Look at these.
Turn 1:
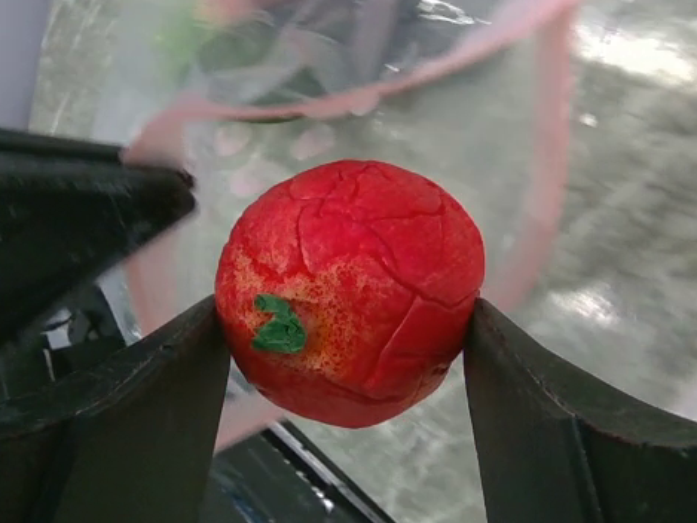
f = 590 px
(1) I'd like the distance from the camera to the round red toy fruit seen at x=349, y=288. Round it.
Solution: 12 centimetres
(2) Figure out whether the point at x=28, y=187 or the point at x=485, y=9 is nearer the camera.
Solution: the point at x=28, y=187
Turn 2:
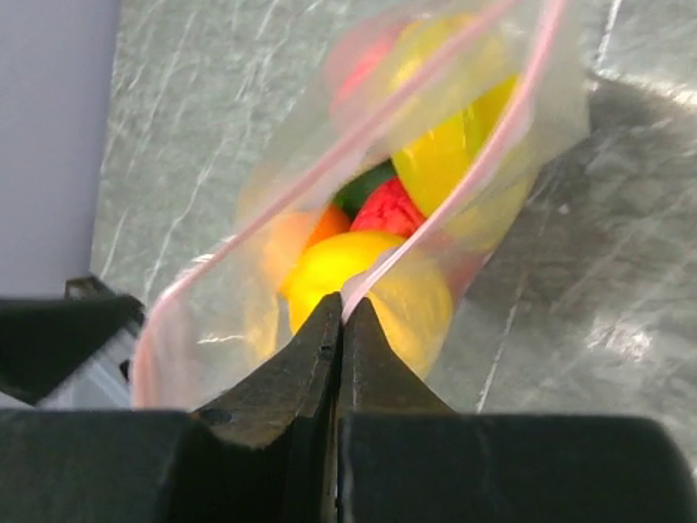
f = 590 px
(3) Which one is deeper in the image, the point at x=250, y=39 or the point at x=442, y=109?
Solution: the point at x=250, y=39
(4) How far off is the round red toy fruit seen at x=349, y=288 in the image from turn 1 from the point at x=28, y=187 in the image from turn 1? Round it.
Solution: 8 centimetres
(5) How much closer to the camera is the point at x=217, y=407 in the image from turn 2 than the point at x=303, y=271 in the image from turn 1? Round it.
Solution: 4 centimetres
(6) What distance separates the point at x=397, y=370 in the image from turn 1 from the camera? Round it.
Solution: 12 centimetres
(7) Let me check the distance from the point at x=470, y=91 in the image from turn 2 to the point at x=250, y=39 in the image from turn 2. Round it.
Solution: 31 centimetres
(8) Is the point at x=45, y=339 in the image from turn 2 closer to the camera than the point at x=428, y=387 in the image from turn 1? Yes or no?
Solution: no
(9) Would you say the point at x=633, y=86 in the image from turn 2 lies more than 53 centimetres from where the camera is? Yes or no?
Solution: no
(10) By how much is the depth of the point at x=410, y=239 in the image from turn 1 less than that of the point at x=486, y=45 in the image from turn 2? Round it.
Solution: 10 centimetres
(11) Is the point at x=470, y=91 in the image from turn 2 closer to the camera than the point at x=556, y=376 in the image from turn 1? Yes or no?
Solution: no
